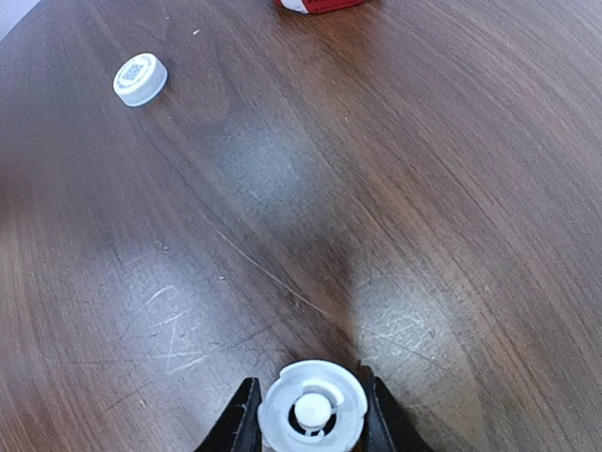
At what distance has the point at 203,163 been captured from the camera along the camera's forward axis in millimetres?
134

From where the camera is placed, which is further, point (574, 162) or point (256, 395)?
point (574, 162)

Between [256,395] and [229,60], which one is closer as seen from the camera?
[256,395]

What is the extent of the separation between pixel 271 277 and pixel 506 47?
167mm

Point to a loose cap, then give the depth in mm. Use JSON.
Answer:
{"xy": [140, 78], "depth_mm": 143}

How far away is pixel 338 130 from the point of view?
128 mm

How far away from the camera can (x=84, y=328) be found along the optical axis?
12.1 centimetres

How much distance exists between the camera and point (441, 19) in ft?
0.459

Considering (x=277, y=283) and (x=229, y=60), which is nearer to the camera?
(x=277, y=283)

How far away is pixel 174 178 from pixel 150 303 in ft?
0.182

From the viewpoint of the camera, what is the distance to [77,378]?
0.115 metres

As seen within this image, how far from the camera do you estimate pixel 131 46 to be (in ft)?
0.560

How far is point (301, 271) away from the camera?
4.51 inches

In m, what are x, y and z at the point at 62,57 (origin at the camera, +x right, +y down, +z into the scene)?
(-0.205, -0.140, 0.189)

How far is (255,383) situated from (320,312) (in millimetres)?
35

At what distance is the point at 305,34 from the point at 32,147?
0.650ft

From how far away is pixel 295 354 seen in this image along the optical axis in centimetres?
10.7

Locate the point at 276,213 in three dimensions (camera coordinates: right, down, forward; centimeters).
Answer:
(-1.1, -0.4, 12.2)
